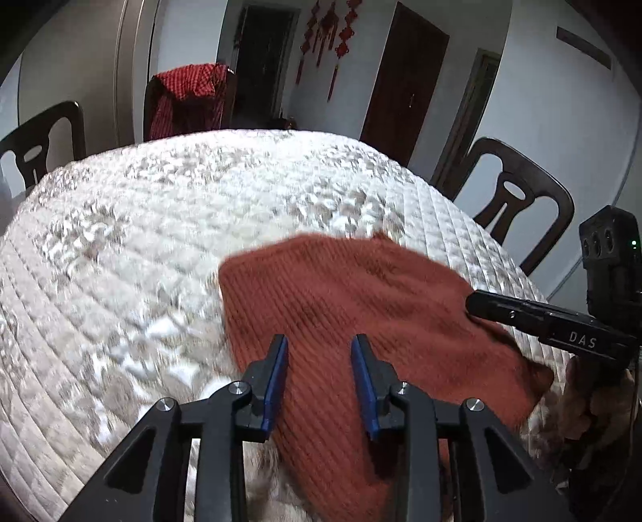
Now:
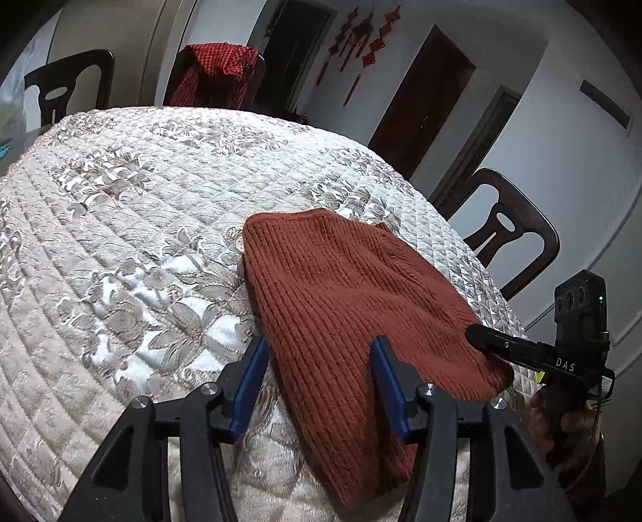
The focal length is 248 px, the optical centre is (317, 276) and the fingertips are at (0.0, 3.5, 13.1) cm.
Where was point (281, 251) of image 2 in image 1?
[260, 297]
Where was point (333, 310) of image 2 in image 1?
[327, 358]
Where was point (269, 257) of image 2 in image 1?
[248, 306]
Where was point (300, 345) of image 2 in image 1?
[292, 409]
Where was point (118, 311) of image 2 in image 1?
[110, 388]
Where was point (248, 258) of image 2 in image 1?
[228, 310]
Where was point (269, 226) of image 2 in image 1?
[243, 271]
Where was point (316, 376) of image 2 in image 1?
[311, 438]
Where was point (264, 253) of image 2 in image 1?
[242, 303]
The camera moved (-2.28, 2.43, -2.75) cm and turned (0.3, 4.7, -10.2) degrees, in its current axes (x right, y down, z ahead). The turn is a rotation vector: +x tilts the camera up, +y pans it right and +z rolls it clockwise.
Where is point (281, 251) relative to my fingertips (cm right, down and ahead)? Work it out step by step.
Same point in image 1: (260, 297)
Lens distortion: small
With the camera's turn undone = (260, 297) rotated by (-0.3, -4.7, 10.2) degrees = (235, 286)
Shift in x = 235 - 281 = -46 px
Pixels from centre = 235 - 317 = -82 px
Depth = (focal length * move right - pixels from centre * move ahead) / shift = (248 * (-2.28) - (-82) * (-2.75)) / (-46) = (-565.44 - 225.5) / (-46) = -790.94 / (-46) = 17.2 cm
Right of the camera = (x - centre x) * depth / focal length = (281 - 317) * 17.2 / 248 = -2.5 cm
Down from the camera = (y - centre y) * depth / focal length = (251 - 276) * 17.2 / 248 = -1.7 cm
Offset = (right, down, depth) - fingertips = (-2.5, -1.7, 17.2) - (0.0, 3.5, 13.1) = (-2.5, -5.2, 4.1) cm
Between the fingers? no
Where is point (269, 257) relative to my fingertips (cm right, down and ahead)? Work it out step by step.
Same point in image 1: (248, 306)
Lens distortion: small
With the camera's turn undone = (248, 306) rotated by (-0.3, -4.7, 10.2) degrees = (221, 293)
Shift in x = 221 - 269 = -48 px
Pixels from centre = 221 - 317 = -96 px
Depth = (focal length * move right - pixels from centre * move ahead) / shift = (248 * (-2.28) - (-96) * (-2.75)) / (-48) = (-565.44 - 264) / (-48) = -829.44 / (-48) = 17.3 cm
Right of the camera = (x - centre x) * depth / focal length = (269 - 317) * 17.3 / 248 = -3.3 cm
Down from the camera = (y - centre y) * depth / focal length = (257 - 276) * 17.3 / 248 = -1.3 cm
Offset = (right, down, depth) - fingertips = (-3.3, -1.3, 17.3) - (0.0, 3.5, 13.1) = (-3.3, -4.8, 4.2) cm
Between the fingers? no
